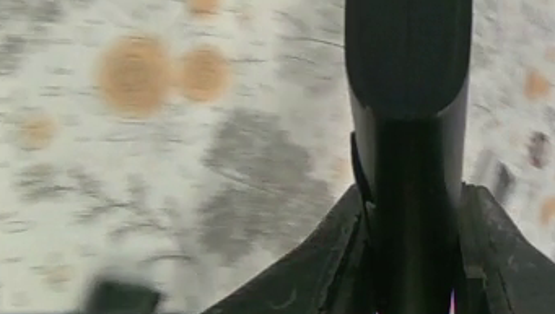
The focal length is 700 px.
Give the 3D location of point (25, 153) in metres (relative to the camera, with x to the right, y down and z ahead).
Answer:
(-0.100, -0.002, 0.316)

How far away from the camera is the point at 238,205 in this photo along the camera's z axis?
1.359 ft

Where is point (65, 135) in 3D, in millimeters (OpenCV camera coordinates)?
(-88, -10, 328)

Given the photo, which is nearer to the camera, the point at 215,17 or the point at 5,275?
the point at 5,275

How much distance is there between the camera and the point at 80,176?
33.7cm

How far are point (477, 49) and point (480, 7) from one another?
0.038 meters

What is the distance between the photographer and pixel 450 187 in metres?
0.089

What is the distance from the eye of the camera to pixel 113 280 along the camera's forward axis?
0.360 meters

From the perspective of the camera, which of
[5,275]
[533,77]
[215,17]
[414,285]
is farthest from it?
[533,77]

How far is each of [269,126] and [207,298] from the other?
0.102m

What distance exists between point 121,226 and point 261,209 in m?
0.094

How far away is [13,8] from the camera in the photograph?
0.987 ft

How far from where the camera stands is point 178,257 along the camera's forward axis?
389 mm

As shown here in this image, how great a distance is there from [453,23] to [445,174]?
0.020 metres

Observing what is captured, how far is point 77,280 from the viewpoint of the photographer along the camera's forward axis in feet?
1.139

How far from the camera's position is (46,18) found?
31.1 centimetres

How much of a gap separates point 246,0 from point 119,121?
9.7cm

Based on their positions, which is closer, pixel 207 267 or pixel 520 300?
pixel 520 300

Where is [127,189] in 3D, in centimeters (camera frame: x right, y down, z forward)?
(-6.8, 1.5, 35.7)

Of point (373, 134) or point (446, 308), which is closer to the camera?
point (373, 134)

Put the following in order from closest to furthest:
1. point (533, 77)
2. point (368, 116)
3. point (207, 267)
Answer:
point (368, 116)
point (207, 267)
point (533, 77)

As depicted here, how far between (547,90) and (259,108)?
0.466 m

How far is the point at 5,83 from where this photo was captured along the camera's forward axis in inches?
12.01
